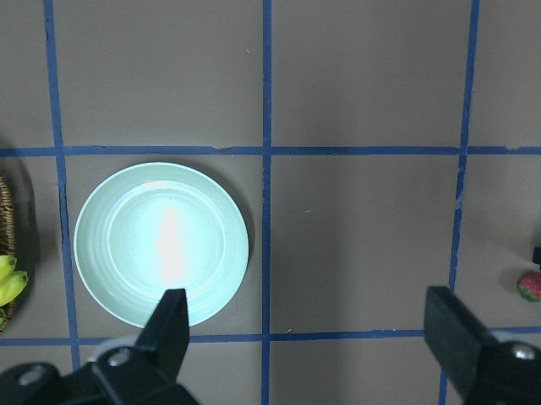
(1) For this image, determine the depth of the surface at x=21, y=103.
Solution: approx. 444 mm
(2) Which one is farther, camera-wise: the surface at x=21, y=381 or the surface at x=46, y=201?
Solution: the surface at x=46, y=201
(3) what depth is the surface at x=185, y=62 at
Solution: approx. 447 mm
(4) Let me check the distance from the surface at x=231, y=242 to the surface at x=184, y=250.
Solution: approx. 57 mm
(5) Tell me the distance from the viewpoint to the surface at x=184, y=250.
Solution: approx. 476 mm
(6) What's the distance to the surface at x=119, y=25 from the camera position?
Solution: approx. 437 mm
